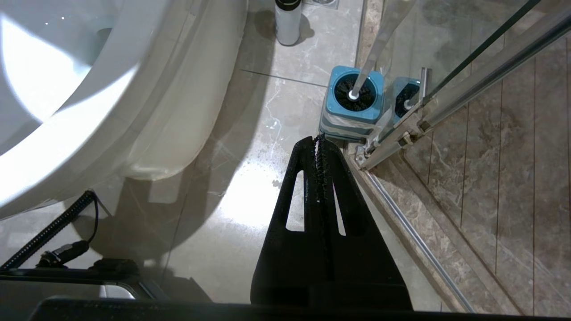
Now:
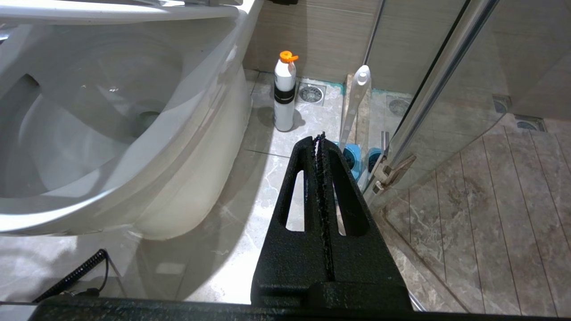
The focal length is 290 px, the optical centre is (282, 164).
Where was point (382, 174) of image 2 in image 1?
[414, 126]
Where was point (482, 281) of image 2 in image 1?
[500, 227]
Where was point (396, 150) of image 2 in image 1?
[445, 106]
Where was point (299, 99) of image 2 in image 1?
[308, 0]
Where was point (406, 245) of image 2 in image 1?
[422, 187]
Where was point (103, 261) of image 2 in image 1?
[92, 203]
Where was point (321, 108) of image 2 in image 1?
[335, 12]
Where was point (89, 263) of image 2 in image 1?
[77, 204]
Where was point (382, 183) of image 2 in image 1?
[412, 135]
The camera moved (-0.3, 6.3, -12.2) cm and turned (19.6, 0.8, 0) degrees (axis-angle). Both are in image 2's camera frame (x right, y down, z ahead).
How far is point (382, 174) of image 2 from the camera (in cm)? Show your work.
Match in image 1: (414, 126)
Lens distortion: small
With the camera's turn undone = (414, 126) rotated by (-19.6, -0.8, 0) degrees = (411, 226)
Disparity in y = 226 - 174 = 52 px
Pixels from centre = 226 - 164 = 62 px
Depth = (focal length · move down - pixels from centre · move ahead) / disparity = (290 · 6.3 - 62 · (-12.2)) / 52 = (1827 - (-756.4)) / 52 = 2583.4 / 52 = 49.7 cm
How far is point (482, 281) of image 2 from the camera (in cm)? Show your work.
Match in image 1: (500, 227)
Lens distortion: too large to triangulate
Depth by eye ≈ 66.3 cm
